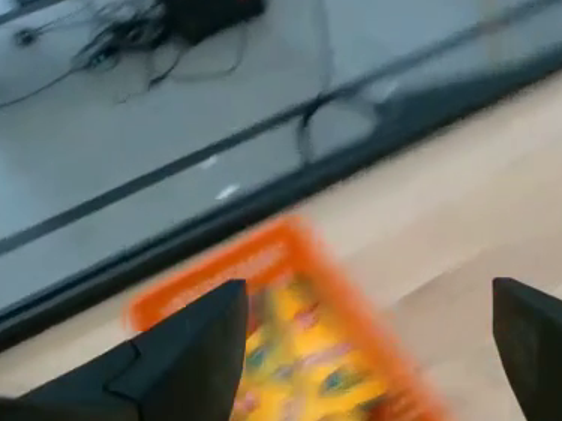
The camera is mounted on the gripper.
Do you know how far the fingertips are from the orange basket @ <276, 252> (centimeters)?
19.7 centimeters
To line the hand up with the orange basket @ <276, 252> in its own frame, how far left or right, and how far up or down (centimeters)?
3.9 centimeters left / 7.3 centimeters down
